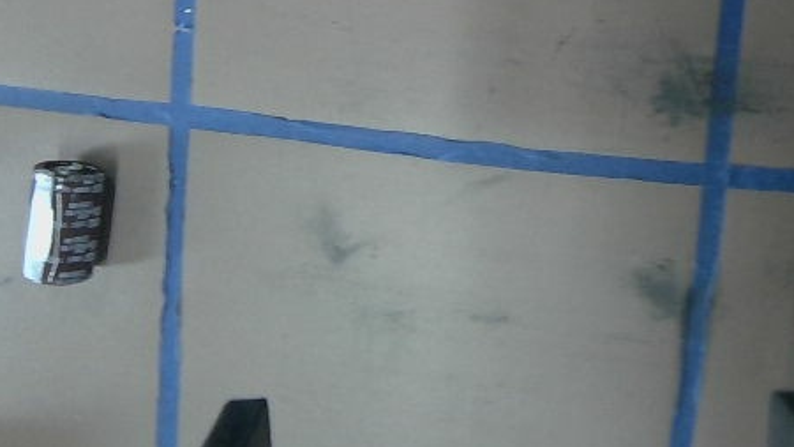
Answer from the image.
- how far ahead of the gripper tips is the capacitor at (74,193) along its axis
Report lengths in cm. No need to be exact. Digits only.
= 20
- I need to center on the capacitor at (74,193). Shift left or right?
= left
